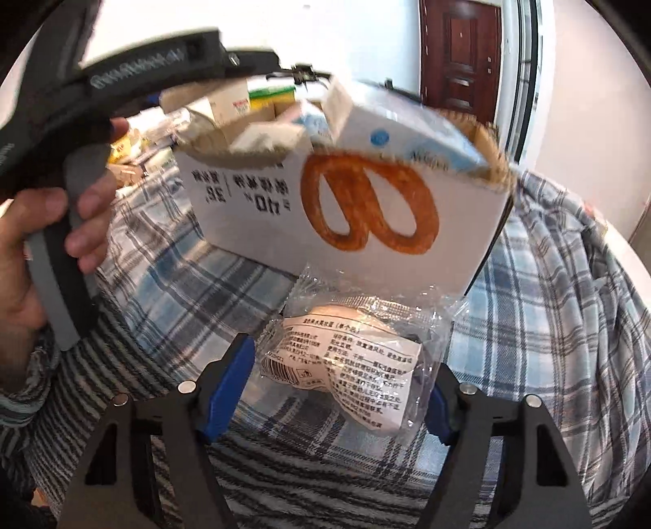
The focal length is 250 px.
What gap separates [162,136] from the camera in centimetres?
45.1

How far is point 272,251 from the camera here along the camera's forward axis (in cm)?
18.4

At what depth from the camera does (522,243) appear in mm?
182

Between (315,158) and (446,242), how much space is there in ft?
0.27

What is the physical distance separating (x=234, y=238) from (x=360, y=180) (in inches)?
4.66

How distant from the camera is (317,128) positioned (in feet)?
0.55

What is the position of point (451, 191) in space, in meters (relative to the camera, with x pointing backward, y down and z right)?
(-0.100, -0.037, 0.059)

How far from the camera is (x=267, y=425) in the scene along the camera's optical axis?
0.10 metres

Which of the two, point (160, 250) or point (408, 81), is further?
point (408, 81)

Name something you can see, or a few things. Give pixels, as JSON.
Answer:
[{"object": "clear bag", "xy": [354, 358]}, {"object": "plaid cloth", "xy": [549, 305]}]

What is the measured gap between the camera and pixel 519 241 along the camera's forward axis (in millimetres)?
185

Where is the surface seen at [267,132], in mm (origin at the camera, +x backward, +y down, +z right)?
(-158, -101, -41)

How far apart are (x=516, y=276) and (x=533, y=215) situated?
100 millimetres

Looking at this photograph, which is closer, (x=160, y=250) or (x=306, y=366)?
(x=306, y=366)

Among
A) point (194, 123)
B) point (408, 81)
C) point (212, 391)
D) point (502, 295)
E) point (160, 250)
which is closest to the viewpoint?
point (212, 391)

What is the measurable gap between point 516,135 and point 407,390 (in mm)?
2893

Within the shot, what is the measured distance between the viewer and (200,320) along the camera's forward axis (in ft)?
0.52

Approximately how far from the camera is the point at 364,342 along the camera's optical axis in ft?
0.27
